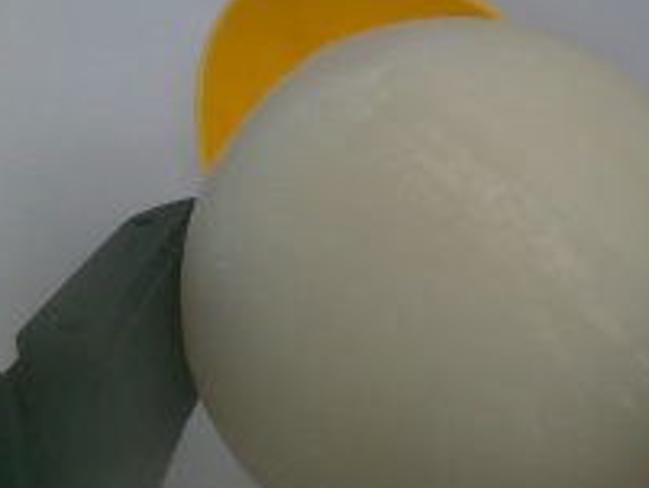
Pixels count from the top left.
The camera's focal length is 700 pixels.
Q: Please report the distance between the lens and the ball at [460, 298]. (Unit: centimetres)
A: Close to 7.0cm.
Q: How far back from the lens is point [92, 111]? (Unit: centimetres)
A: It's about 20.9cm away.
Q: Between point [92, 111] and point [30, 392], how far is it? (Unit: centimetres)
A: It comes to 15.3cm.
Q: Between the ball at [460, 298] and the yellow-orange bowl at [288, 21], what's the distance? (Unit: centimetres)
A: Looks like 10.4cm.
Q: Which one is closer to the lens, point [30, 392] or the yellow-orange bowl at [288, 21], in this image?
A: Point [30, 392].
